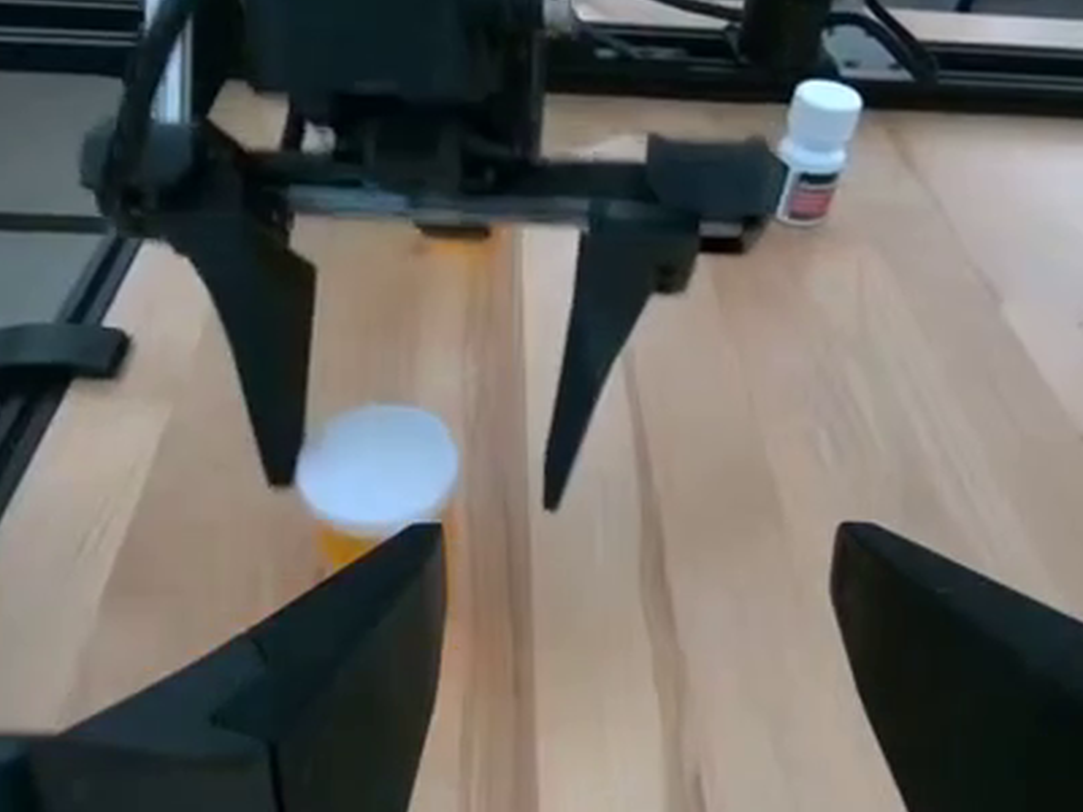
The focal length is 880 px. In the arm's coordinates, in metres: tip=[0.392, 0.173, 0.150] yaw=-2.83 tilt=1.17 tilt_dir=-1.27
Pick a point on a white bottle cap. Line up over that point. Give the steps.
White bottle cap: at (824, 104)
Going straight down, the gripper lands: below the image
Gap right in the image ≈ 0.123 m
Gap up in the image ≈ 0.343 m
Image right, in the arm's axes = (cos(yaw), sin(yaw)) = (cos(-2.83), sin(-2.83)) = (-0.952, -0.307)
Image up, in the arm's axes = (-sin(yaw), cos(yaw)) = (0.307, -0.952)
Move = gap right × image right + gap up × image up = 0.123 × (-0.952, -0.307) + 0.343 × (0.307, -0.952) = (-0.012, -0.364) m
Goal = tip + move = (0.392, 0.173) + (-0.012, -0.364) = (0.380, -0.191) m
Distance to move = √((-0.012)² + (-0.364)²) = 0.364 m
Lined up before moving (within 0.02 m)? 0.364 ≥ 0.02, so no
